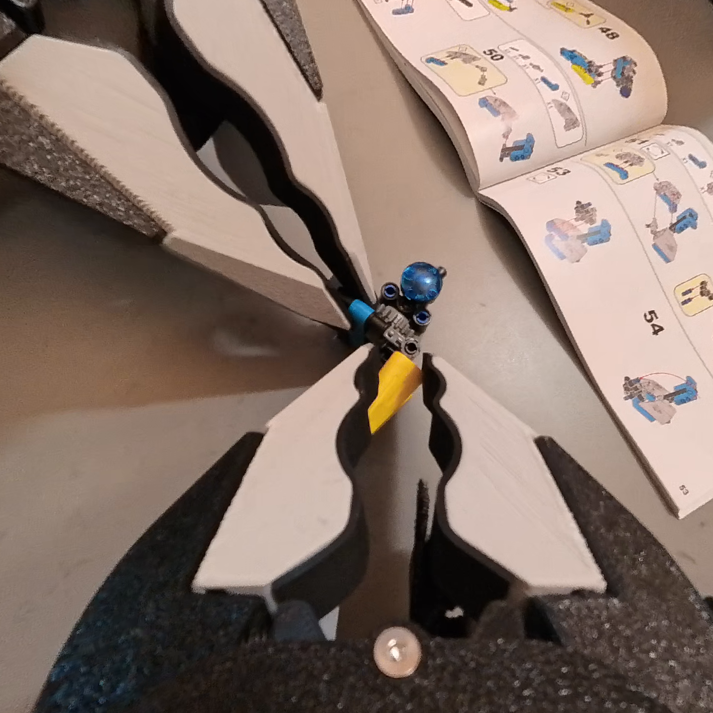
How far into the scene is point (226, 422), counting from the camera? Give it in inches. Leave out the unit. 6.9
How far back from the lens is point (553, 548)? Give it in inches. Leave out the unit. 2.4
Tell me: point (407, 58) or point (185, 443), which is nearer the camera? point (185, 443)
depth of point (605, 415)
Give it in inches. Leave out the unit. 6.8
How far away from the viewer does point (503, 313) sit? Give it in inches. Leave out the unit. 7.6
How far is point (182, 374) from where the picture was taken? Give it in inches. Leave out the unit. 7.2
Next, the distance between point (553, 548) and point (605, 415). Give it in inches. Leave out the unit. 5.5
